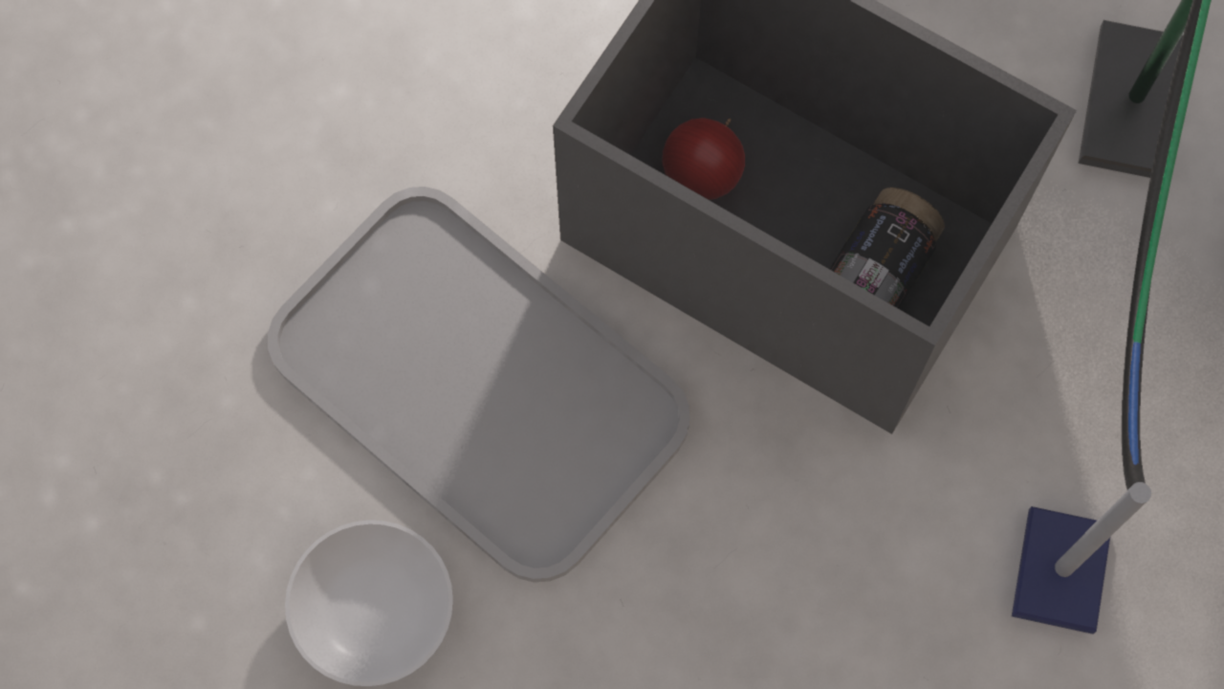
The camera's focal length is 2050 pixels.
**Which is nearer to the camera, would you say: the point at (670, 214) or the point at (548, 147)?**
point at (670, 214)

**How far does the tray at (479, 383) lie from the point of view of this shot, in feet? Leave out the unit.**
5.2

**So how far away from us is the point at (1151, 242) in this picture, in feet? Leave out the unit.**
4.7

